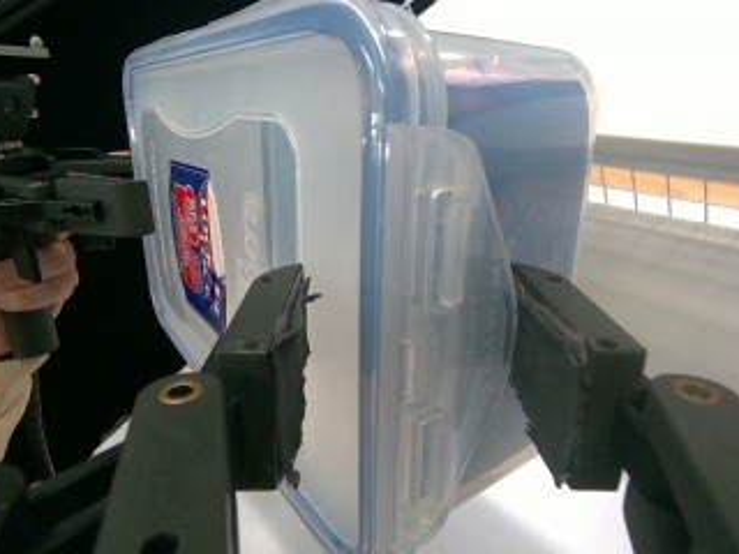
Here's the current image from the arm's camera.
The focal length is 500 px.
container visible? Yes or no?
yes
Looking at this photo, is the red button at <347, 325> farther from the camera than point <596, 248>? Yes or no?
not in the image
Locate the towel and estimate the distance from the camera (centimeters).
not in view
